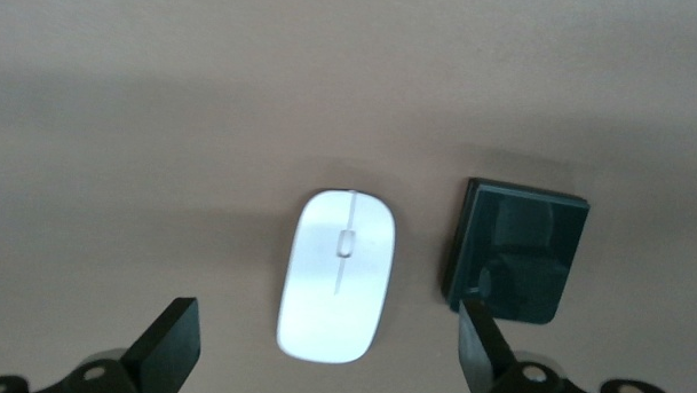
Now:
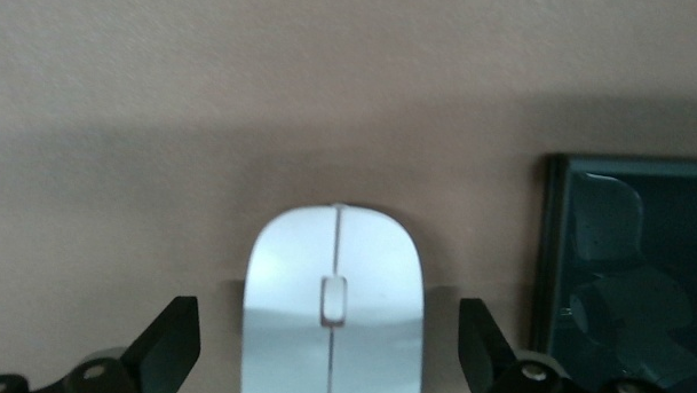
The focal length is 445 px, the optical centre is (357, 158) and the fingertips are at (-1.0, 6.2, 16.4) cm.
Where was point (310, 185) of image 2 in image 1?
[337, 176]
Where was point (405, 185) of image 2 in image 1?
[390, 183]
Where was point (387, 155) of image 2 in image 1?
[382, 165]
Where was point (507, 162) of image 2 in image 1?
[446, 179]
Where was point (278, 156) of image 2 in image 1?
[321, 158]
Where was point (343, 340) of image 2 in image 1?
[348, 265]
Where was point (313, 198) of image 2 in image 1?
[338, 184]
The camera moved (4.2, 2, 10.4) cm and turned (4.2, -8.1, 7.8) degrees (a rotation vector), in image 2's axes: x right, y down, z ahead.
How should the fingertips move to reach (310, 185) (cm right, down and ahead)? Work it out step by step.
Same point in image 1: (337, 176)
Lens distortion: small
Corrected for the turn = (337, 176) rotated by (-4.2, 8.1, -7.8) degrees = (405, 207)
Disparity in x = 405 − 310 = 95 px
Pixels from centre = 405 − 357 = 48 px
Depth = (focal length × move right − pixels from centre × move ahead) ÷ disparity = (445 × 4.2 − 48 × 10.4) ÷ 95 = (1869 − 499.2) ÷ 95 = 1369.8 ÷ 95 = 14.4 cm
Right of the camera = (x − centre x) × depth ÷ focal length = (310 − 357) × 14.4 ÷ 445 = -1.5 cm
Down from the camera = (y − centre y) × depth ÷ focal length = (185 − 158) × 14.4 ÷ 445 = 0.9 cm
Offset = (right, down, depth) − fingertips = (-1.5, 0.9, 14.4) − (-1.0, 6.2, 16.4) = (-0.5, -5.3, -2.0) cm
Between the fingers? no
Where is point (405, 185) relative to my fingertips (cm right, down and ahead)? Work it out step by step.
Same point in image 1: (390, 183)
Lens distortion: small
Corrected for the turn = (390, 183) rotated by (-4.2, 8.1, -7.8) degrees = (460, 208)
Disparity in x = 460 − 405 = 55 px
Pixels from centre = 460 − 357 = 103 px
Depth = (focal length × move right − pixels from centre × move ahead) ÷ disparity = (445 × 4.2 − 103 × 10.4) ÷ 55 = (1869 − 1071.2) ÷ 55 = 797.8 ÷ 55 = 14.5 cm
Right of the camera = (x − centre x) × depth ÷ focal length = (405 − 357) × 14.5 ÷ 445 = 1.6 cm
Down from the camera = (y − centre y) × depth ÷ focal length = (185 − 158) × 14.5 ÷ 445 = 0.9 cm
Offset = (right, down, depth) − fingertips = (1.6, 0.9, 14.5) − (-1.0, 6.2, 16.4) = (2.6, -5.3, -1.9) cm
Between the fingers? no
